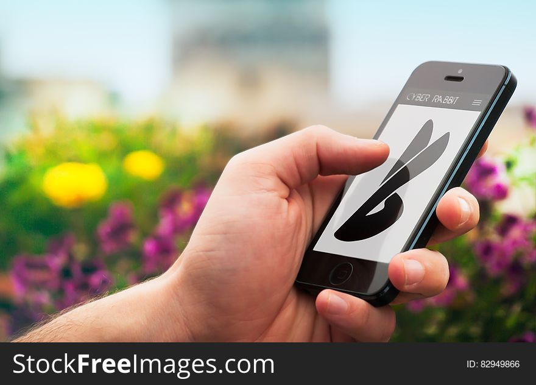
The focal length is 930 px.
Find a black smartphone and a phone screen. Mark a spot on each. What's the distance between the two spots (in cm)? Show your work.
Black smartphone: pixel (405, 176), depth: about 44.1 cm
Phone screen: pixel (402, 174), depth: about 44.3 cm
Offset across the image: about 0.2 cm
Depth offset = 44.3 - 44.1 = 0.2 cm
Straight-line distance = sqrt(offset across the image^2 + depth offset^2) = sqrt(0.2^2 + 0.2^2) = 0.3 cm
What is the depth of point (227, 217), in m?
0.427
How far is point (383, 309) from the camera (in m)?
0.424
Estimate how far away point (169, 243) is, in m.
0.528
